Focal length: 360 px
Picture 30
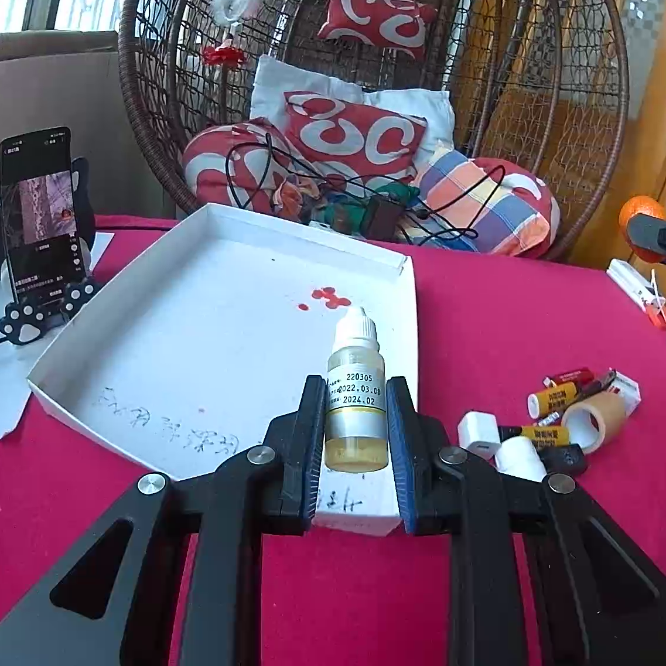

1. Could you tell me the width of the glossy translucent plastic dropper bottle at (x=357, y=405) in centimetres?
1.8 cm
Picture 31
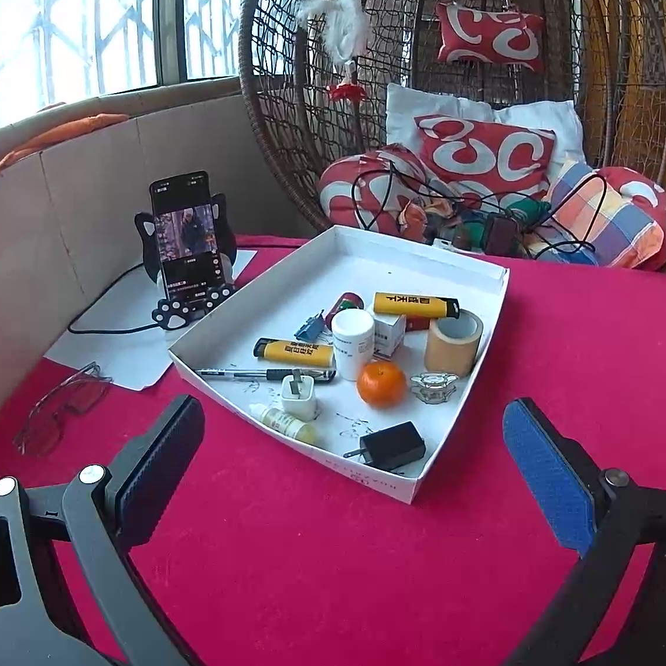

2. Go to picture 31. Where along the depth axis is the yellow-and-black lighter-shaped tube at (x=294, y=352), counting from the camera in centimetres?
33.8 cm
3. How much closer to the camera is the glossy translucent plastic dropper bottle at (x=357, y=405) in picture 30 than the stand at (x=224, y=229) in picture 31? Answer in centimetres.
31.9 cm
